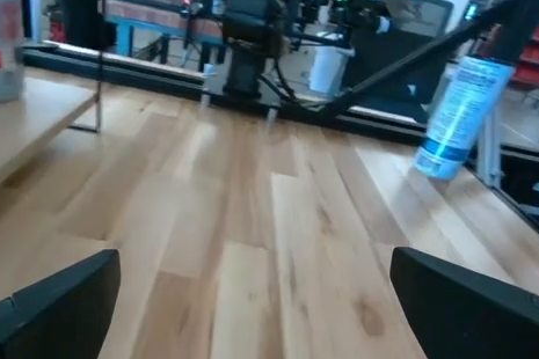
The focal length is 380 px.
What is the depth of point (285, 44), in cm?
56.4
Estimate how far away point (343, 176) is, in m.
0.463
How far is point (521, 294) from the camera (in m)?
0.074
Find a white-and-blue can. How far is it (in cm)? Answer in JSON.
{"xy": [483, 74], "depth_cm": 43.8}
